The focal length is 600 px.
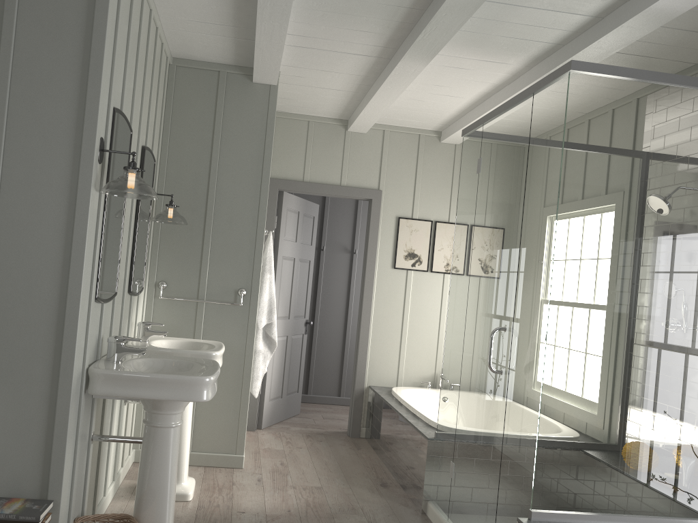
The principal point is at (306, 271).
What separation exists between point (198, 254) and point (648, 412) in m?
2.81

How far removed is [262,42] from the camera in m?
3.46

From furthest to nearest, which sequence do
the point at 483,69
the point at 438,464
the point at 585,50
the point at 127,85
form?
the point at 483,69 → the point at 438,464 → the point at 585,50 → the point at 127,85

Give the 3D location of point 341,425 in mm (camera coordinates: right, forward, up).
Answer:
(330, 5712, -1465)

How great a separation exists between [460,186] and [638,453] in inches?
69.6

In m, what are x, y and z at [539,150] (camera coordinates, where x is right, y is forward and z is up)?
(1.04, 2.69, 0.54)

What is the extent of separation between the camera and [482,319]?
3.14 m

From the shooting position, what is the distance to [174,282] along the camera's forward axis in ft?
13.6

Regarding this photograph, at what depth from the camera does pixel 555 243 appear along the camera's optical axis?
97.9 inches

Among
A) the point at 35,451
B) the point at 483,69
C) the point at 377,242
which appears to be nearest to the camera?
the point at 35,451

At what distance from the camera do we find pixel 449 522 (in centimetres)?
333

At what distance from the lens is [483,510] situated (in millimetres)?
2917

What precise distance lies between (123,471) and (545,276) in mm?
2724

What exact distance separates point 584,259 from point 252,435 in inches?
132

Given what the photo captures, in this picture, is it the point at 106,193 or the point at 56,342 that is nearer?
the point at 56,342

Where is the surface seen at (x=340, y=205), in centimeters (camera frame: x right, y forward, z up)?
(37, 663, 72)

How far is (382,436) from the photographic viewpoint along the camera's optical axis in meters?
4.74

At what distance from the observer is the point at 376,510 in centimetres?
364

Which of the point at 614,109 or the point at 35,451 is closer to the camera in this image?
the point at 35,451

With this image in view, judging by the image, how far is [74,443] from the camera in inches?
98.9

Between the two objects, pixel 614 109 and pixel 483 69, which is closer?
pixel 614 109

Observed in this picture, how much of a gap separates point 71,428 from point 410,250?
141 inches

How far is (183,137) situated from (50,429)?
2368mm
